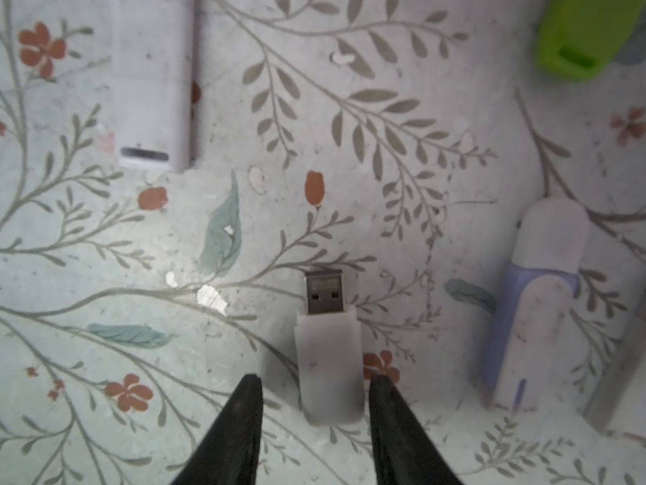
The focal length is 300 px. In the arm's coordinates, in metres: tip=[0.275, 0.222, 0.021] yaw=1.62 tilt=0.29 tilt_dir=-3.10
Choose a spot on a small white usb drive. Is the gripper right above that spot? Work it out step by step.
Small white usb drive: at (328, 361)
Where the gripper would land: (317, 392)
Gap right in the picture: about 0.004 m
Gap up in the picture: about 0.011 m
Picture right, in the arm's axes = (cos(yaw), sin(yaw)) = (cos(1.62), sin(1.62)) = (-0.049, 0.999)
Picture up, in the arm's axes = (-sin(yaw), cos(yaw)) = (-0.999, -0.049)
Move = gap right * picture right + gap up * picture up = 0.004 * (-0.049, 0.999) + 0.011 * (-0.999, -0.049) = (-0.011, 0.003) m
New position = tip + move = (0.275, 0.222) + (-0.011, 0.003) = (0.264, 0.225) m
Length of the move = sqrt((-0.011)^2 + 0.003^2) = 0.011 m
Lined up (within 0.02 m)? 0.011 < 0.02, so yes
